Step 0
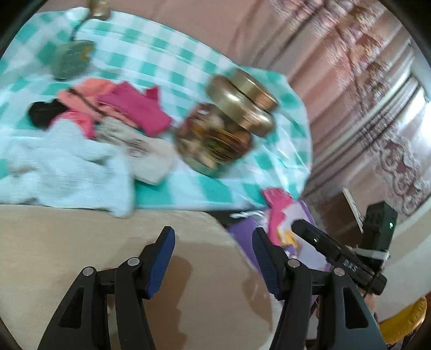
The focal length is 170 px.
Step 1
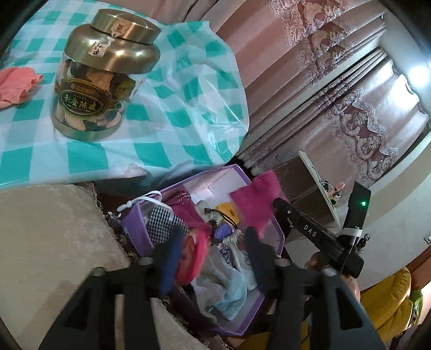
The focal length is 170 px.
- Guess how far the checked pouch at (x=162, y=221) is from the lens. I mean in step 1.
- Close to 0.215 m.
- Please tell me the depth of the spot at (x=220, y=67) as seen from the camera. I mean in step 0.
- Close to 0.558 m.
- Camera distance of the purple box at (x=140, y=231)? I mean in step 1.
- I'd say 0.178 m.
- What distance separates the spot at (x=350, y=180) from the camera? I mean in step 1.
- I'd estimate 1.348 m.
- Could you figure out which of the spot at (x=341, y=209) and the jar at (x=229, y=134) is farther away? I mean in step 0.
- I'd go with the spot at (x=341, y=209).
